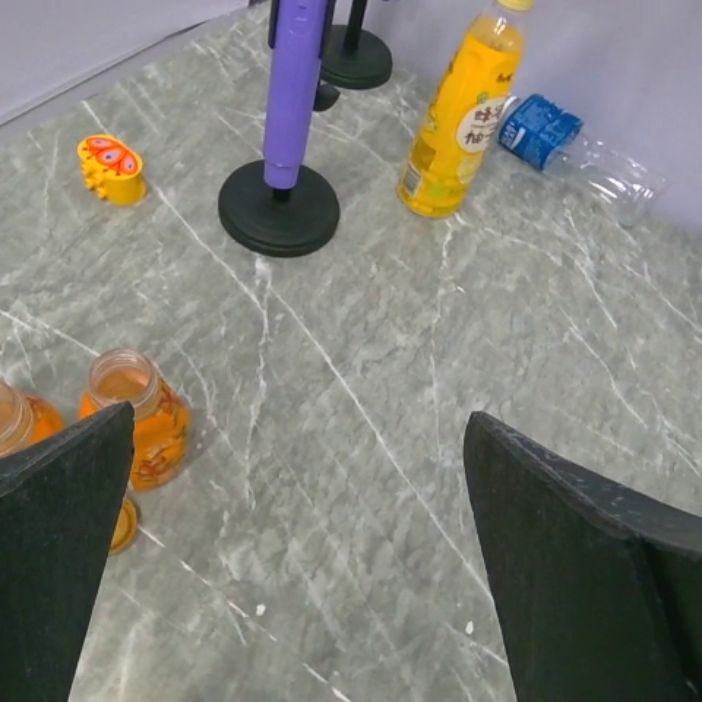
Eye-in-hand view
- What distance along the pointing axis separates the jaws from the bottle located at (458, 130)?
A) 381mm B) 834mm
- A)
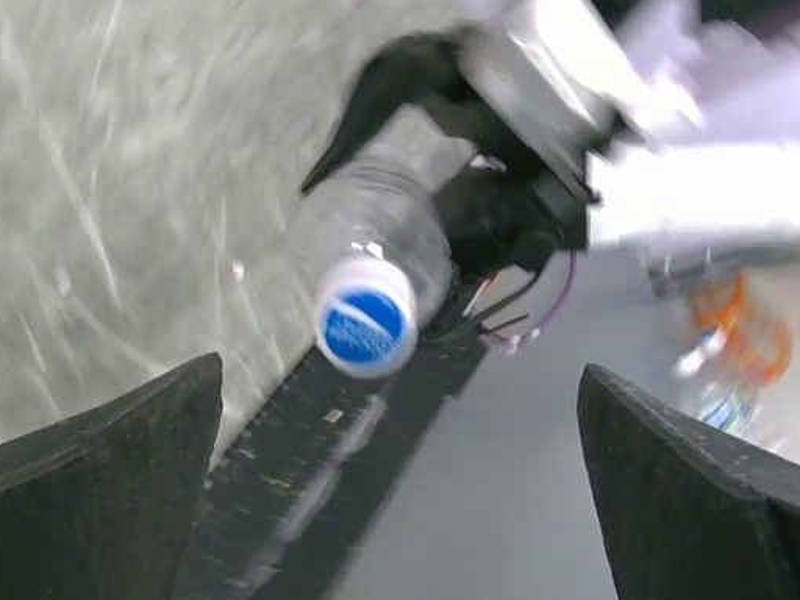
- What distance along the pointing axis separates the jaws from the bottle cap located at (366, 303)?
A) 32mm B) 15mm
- A)
